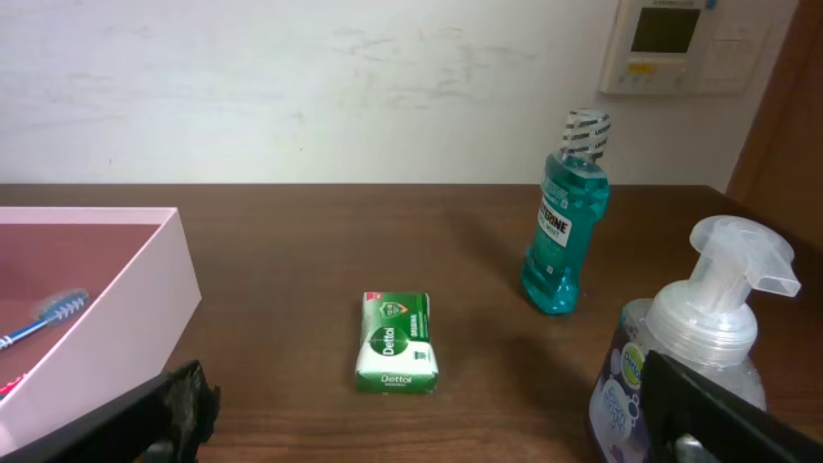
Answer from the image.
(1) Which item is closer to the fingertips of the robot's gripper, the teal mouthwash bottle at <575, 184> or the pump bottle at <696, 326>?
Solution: the pump bottle
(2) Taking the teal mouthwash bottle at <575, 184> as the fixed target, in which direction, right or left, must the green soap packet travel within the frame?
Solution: right
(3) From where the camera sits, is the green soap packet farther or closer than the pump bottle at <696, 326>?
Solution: farther
